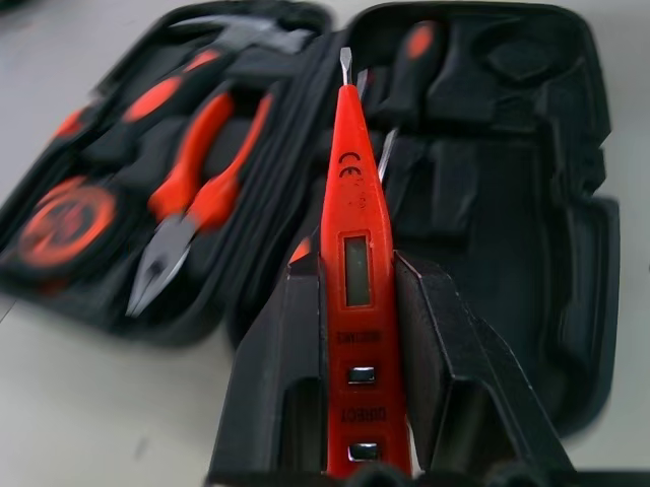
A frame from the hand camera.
point (107,123) vs the pliers at (184,217) closest: pliers at (184,217)
the tester screwdriver at (354,275) vs point (61,299) closest: tester screwdriver at (354,275)
point (529,346) vs point (535,30) closest: point (529,346)
point (404,199) vs point (235,119) closest: point (404,199)
estimated depth of point (308,51) (mm): 253
true distance point (529,346) to point (535,30) (mm): 196
